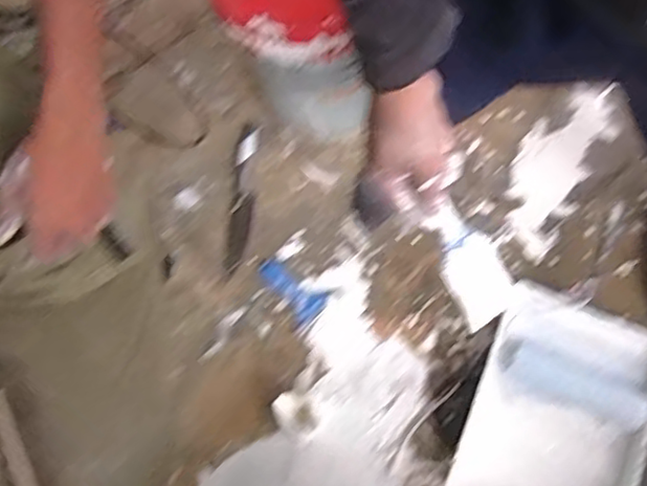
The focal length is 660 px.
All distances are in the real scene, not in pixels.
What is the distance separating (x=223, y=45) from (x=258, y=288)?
1.783 ft

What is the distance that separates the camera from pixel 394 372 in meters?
1.168

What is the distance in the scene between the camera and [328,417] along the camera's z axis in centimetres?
115.6

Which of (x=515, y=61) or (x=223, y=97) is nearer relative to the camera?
(x=515, y=61)

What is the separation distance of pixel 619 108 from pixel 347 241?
60.8cm

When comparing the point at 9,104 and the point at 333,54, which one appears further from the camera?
the point at 333,54

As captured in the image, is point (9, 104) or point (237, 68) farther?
point (237, 68)

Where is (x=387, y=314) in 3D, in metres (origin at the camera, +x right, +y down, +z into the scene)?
(0.121, 0.129, 1.204)

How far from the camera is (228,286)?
124.8 centimetres

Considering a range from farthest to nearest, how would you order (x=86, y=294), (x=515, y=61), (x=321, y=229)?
(x=321, y=229) → (x=86, y=294) → (x=515, y=61)

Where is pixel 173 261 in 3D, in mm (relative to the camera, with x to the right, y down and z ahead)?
(-271, 31, 1269)

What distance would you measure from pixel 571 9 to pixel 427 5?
0.484ft

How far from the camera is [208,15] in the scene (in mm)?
1462

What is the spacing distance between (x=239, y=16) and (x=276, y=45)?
0.074 meters

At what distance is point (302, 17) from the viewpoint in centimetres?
99.0

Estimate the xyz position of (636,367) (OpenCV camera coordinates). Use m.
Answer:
(0.532, 0.211, 1.071)

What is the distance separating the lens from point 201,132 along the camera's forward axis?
4.414 feet

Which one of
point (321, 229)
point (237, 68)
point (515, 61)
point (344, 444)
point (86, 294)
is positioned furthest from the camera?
point (237, 68)

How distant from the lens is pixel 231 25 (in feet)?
3.343

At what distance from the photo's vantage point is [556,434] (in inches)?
41.82

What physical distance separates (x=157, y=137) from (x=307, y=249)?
0.386m

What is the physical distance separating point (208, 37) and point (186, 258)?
0.502 metres

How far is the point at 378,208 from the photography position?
4.153 feet
